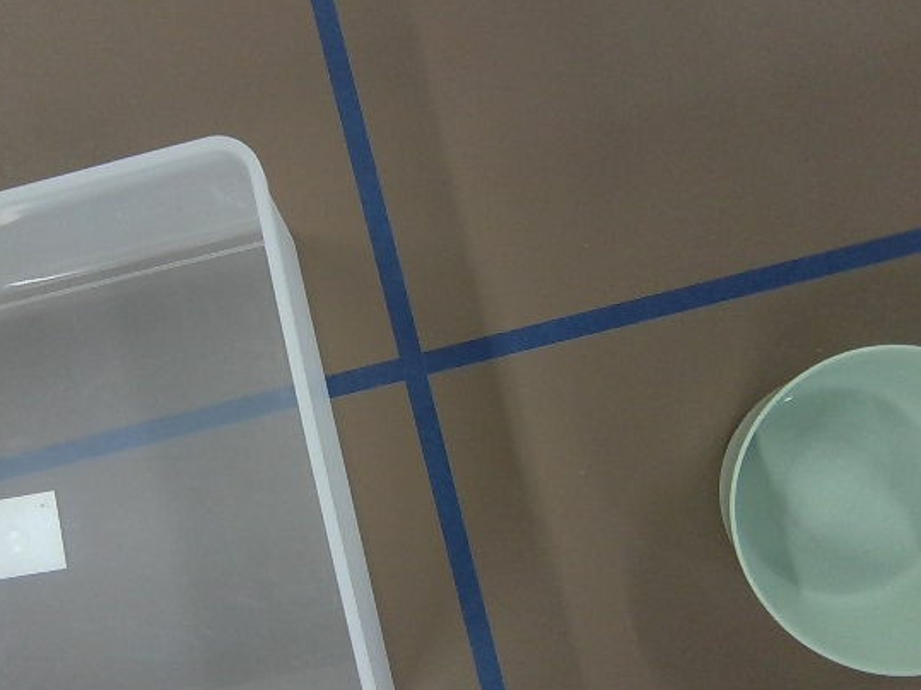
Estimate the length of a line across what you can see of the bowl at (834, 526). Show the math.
True span ≈ 12.1 cm
Edges: (820, 364), (820, 654)
Apparent span = 654 - 364 = 290 px
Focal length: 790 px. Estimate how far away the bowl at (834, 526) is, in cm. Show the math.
Distance = focal length · true span / apparent span = 790 · 12.1 / 290 = 33.0 cm
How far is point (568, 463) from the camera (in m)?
0.365
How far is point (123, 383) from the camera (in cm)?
37.4
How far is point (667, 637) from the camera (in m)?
0.357
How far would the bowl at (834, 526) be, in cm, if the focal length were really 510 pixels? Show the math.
Distance = focal length · true span / apparent span = 510 · 12.1 / 290 = 21.3 cm
